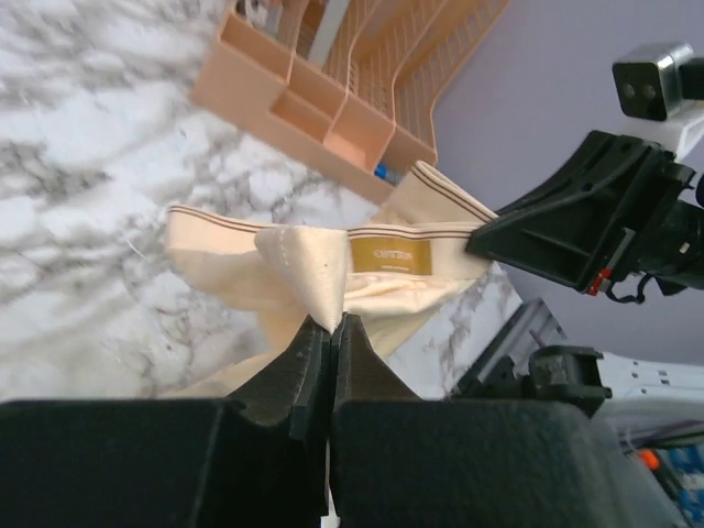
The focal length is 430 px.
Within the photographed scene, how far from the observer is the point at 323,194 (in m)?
0.574

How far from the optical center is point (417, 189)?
0.926 feet

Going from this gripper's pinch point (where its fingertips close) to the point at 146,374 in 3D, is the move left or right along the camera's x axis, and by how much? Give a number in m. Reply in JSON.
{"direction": "left", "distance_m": 0.158}

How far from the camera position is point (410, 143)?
614 millimetres

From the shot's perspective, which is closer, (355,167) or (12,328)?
(12,328)

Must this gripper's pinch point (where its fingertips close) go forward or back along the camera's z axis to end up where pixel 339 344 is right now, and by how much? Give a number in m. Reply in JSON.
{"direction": "back", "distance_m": 0.039}

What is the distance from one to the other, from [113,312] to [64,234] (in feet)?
0.249

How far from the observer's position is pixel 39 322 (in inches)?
12.14

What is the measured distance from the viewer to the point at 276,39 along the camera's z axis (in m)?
0.629

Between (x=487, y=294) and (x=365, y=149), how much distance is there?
1.032ft

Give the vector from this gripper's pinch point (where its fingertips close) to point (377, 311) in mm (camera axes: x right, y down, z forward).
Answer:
(19, 4, 82)

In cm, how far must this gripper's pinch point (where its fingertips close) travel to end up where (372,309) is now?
8.1

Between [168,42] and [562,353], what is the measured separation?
59.9 cm

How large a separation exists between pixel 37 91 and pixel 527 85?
0.664 meters

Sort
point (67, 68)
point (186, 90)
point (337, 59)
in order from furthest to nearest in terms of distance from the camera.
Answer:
point (337, 59)
point (186, 90)
point (67, 68)

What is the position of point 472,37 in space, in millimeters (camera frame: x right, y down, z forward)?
(189, -374, 691)

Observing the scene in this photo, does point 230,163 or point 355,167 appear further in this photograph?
point 355,167

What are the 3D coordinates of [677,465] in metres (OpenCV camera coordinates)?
(0.627, 0.383, 0.832)

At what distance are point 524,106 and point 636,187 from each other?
20.07 inches

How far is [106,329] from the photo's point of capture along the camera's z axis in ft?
1.097

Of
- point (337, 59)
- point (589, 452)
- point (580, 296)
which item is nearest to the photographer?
point (589, 452)

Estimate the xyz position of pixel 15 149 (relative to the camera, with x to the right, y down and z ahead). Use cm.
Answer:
(-28.1, -10.0, 35.3)

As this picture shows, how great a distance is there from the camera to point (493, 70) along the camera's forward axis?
28.45 inches

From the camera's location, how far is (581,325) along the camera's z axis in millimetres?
786

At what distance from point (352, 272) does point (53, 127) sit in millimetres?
321

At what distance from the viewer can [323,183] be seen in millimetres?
585

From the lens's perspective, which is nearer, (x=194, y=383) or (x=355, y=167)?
(x=194, y=383)
